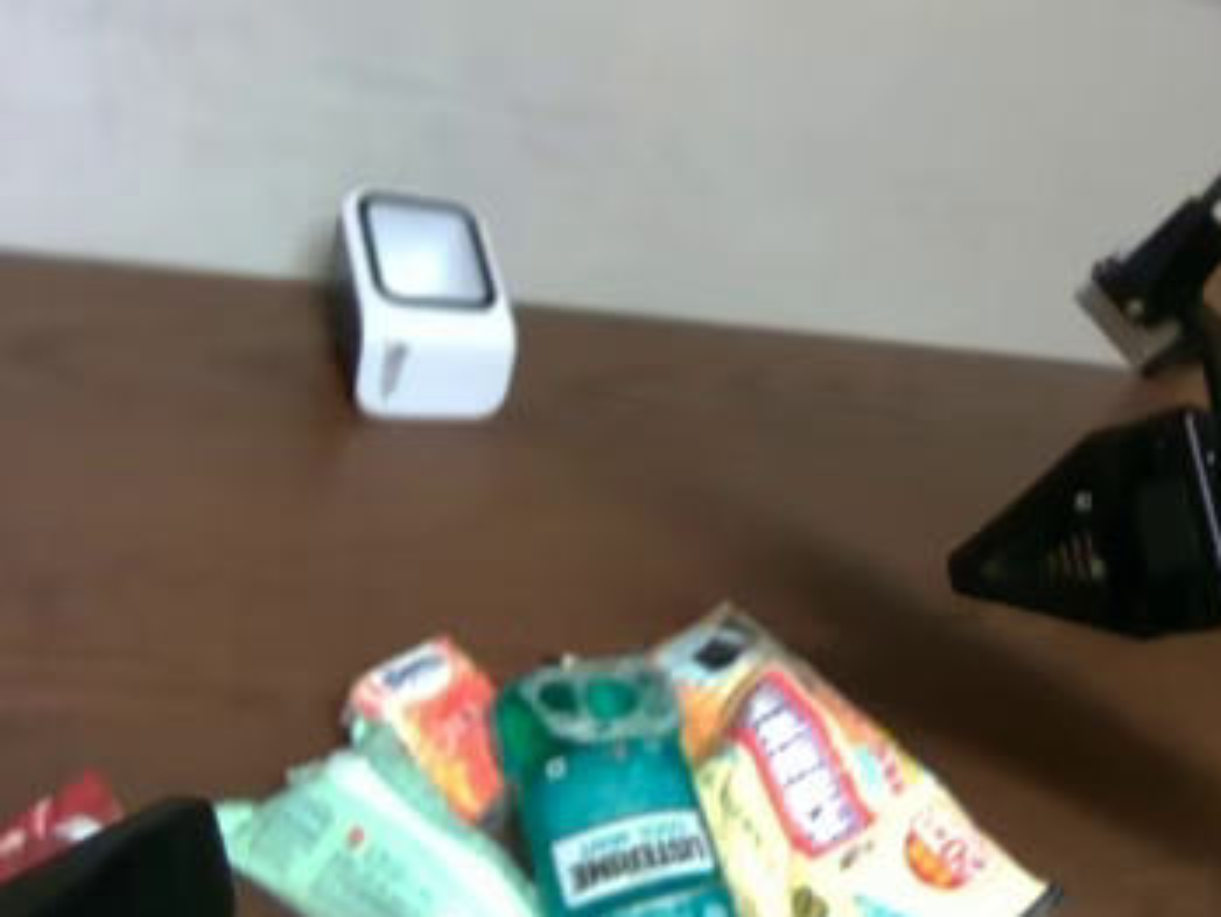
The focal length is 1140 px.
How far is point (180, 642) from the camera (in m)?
0.46
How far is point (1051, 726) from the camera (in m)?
0.64
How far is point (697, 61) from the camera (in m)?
0.75
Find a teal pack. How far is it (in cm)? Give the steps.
Pixel: (634, 897)
Edge pixels: (533, 870), (706, 826)
Apparent size = sqrt((706 - 533)**2 + (870 - 826)**2) = 179 px
Actual size ~ 6.4 cm
Distance = focal length * actual size / apparent size = 1140 * 6.4 / 179 = 40.8 cm
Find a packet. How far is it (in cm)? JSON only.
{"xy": [883, 897], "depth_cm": 43.8}
